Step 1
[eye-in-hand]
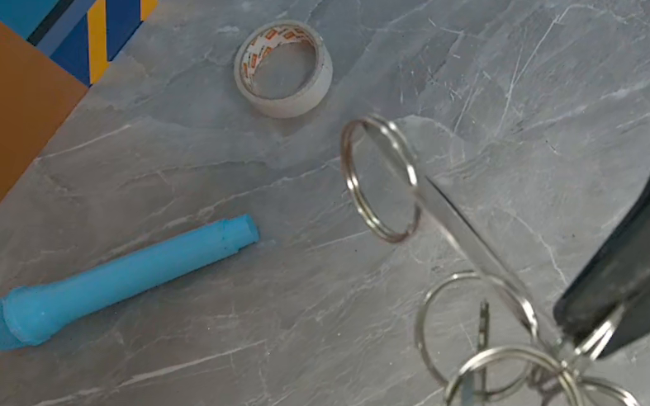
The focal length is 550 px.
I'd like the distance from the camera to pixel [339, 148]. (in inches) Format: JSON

{"value_in": 22}

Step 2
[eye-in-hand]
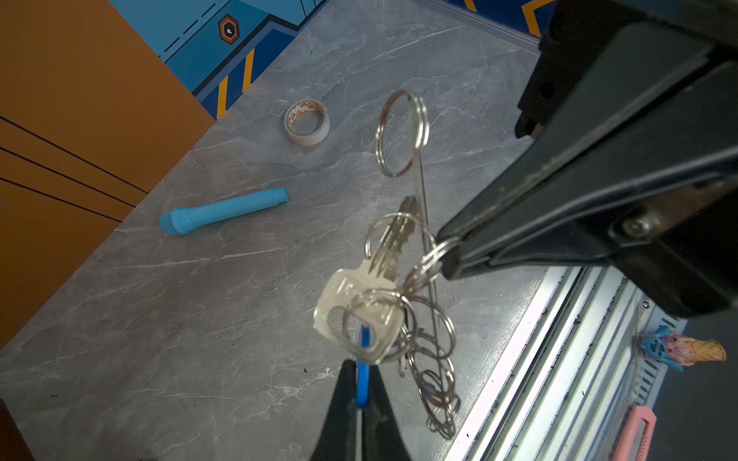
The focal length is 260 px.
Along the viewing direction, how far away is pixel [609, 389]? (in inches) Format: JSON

{"value_in": 14}

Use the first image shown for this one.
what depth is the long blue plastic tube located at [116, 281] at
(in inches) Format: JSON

{"value_in": 22}

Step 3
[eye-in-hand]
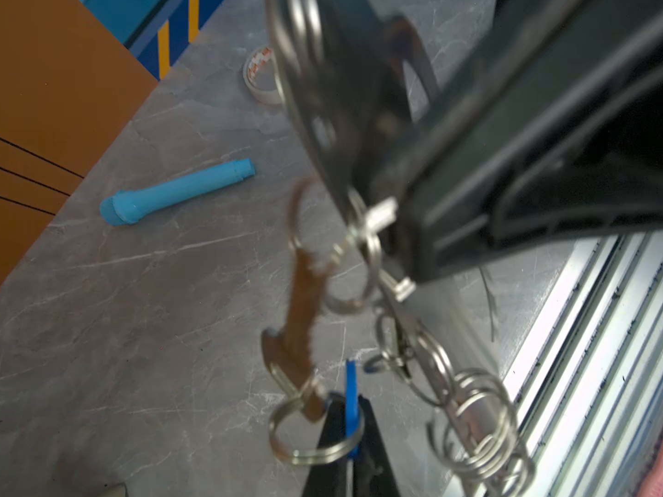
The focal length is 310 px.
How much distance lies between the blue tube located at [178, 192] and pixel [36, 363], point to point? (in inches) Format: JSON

{"value_in": 13}

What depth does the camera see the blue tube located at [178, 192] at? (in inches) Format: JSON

{"value_in": 19}

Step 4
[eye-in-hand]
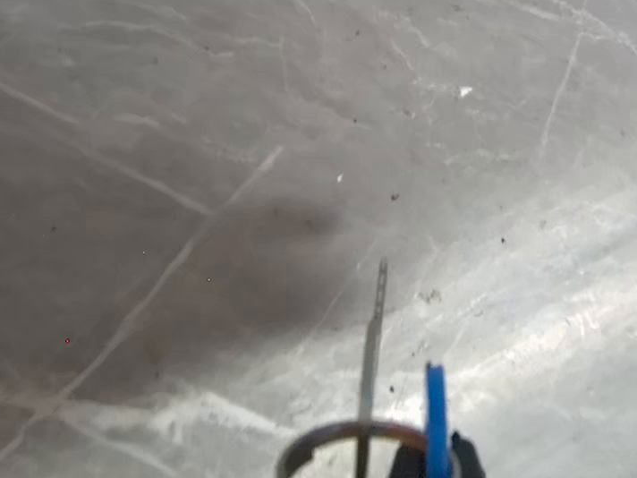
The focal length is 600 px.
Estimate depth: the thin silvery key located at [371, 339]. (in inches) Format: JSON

{"value_in": 6}

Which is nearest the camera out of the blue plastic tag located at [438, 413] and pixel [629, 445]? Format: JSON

{"value": "blue plastic tag located at [438, 413]"}

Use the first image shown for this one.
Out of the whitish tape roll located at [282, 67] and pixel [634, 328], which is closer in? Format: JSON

{"value": "pixel [634, 328]"}

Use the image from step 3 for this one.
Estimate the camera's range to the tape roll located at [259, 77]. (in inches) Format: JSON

{"value_in": 21}

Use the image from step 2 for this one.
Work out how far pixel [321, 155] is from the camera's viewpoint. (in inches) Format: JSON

{"value_in": 21}

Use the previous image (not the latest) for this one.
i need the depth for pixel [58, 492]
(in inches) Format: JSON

{"value_in": 18}

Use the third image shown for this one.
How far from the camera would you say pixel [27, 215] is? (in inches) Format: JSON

{"value_in": 20}

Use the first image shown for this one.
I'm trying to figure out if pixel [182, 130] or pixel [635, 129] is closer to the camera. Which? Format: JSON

{"value": "pixel [635, 129]"}

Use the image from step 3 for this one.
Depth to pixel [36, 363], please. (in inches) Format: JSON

{"value_in": 20}

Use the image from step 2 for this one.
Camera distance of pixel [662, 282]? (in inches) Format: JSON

{"value_in": 4}

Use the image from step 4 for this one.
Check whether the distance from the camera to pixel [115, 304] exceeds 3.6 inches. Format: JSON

{"value": true}

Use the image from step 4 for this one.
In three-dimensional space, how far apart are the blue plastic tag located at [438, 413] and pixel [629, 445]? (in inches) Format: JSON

{"value_in": 4}

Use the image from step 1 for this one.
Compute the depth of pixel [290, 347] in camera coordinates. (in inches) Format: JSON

{"value_in": 20}

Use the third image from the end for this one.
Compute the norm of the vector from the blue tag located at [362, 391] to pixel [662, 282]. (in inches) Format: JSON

{"value_in": 4}

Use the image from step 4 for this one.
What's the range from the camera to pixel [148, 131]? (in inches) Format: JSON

{"value_in": 6}

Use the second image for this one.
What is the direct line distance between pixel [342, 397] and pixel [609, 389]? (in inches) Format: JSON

{"value_in": 19}

